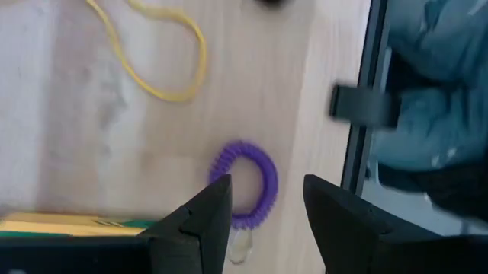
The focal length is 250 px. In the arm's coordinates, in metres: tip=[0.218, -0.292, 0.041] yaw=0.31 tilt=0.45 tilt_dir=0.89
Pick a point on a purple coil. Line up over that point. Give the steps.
Purple coil: at (239, 148)
Going straight down, the gripper lands at: (236, 164)
Offset right in the image ≈ 0.002 m
Offset up in the image ≈ 0.009 m
Image right, in the arm's axes = (cos(yaw), sin(yaw)) = (cos(0.31), sin(0.31)) = (0.952, 0.305)
Image up, in the arm's axes = (-sin(yaw), cos(yaw)) = (-0.305, 0.952)
Move = offset right × image right + offset up × image up = 0.002 × (0.952, 0.305) + 0.009 × (-0.305, 0.952) = (-0.001, 0.009) m
Goal = tip + move = (0.218, -0.292) + (-0.001, 0.009) = (0.217, -0.283) m
Length of the move = √((-0.001)² + 0.009²) = 0.009 m
Lined up to begin with (within 0.02 m)? 0.009 < 0.02, so yes
